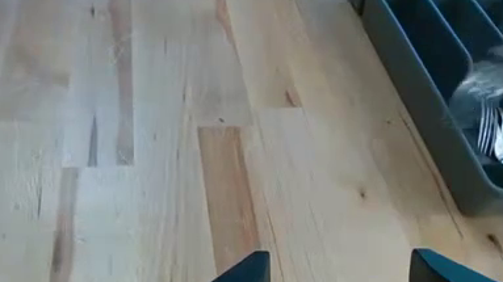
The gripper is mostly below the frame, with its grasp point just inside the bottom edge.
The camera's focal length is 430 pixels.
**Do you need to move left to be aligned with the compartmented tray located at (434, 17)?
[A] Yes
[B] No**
B

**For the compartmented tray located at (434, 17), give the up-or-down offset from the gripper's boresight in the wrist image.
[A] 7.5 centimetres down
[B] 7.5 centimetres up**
B

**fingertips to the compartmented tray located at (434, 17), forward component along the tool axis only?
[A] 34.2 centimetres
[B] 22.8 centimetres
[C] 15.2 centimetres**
A

